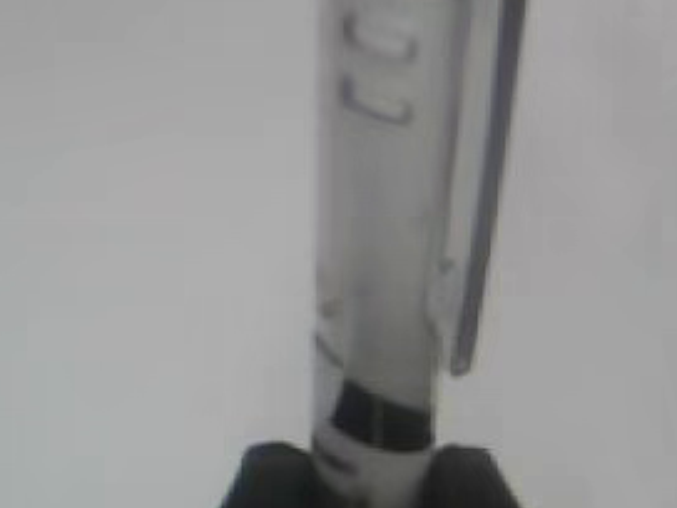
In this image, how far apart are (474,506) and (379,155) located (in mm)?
32

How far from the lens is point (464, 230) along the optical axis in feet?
1.00

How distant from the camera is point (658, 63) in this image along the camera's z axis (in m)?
0.34

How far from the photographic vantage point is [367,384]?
0.10 metres

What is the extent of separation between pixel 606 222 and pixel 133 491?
0.454ft

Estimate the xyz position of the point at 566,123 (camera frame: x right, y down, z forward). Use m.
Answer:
(0.062, -0.035, 0.329)

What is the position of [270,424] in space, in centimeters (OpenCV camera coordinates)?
(-1.6, 4.0, 28.6)

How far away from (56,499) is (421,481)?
0.586 ft

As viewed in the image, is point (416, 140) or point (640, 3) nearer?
point (416, 140)

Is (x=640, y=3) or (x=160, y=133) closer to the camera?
(x=160, y=133)

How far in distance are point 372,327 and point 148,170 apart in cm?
21.3

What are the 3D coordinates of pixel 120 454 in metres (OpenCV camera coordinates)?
(-0.049, 0.045, 0.277)

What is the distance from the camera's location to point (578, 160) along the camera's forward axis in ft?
1.07

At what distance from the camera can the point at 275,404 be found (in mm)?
287

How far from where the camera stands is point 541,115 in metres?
0.33

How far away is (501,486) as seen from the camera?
0.11 m

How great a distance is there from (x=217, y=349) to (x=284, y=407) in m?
0.02

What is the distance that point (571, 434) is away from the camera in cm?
29.6

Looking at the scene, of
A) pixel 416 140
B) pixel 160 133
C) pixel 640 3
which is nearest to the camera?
pixel 416 140

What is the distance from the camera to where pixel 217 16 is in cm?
32.5

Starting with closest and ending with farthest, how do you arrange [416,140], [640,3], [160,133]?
1. [416,140]
2. [160,133]
3. [640,3]

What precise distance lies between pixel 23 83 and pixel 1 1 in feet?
0.08
